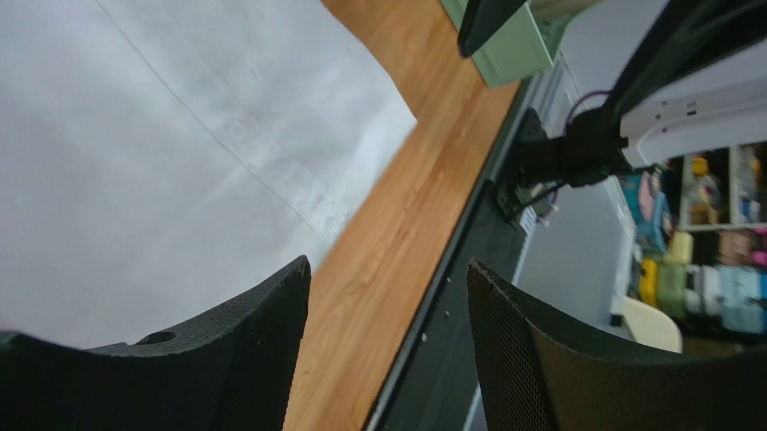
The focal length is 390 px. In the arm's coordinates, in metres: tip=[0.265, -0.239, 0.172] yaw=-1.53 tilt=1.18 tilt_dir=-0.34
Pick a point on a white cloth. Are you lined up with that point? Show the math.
White cloth: at (208, 121)
Where the gripper would land if lowered vertically: (232, 272)
Error right in the picture ≈ -0.025 m
Error up in the picture ≈ 0.101 m
Picture right, in the arm's axes = (cos(yaw), sin(yaw)) = (cos(-1.53), sin(-1.53)) = (0.041, -0.999)
Picture up, in the arm's axes = (-sin(yaw), cos(yaw)) = (0.999, 0.041)
Move = error right × picture right + error up × picture up = -0.025 × (0.041, -0.999) + 0.101 × (0.999, 0.041) = (0.100, 0.029) m
Target = tip + move = (0.265, -0.239) + (0.100, 0.029) = (0.365, -0.210) m
Distance to move = √(0.100² + 0.029²) = 0.104 m
Lined up (within 0.02 m)? 0.104 ≥ 0.02, so no
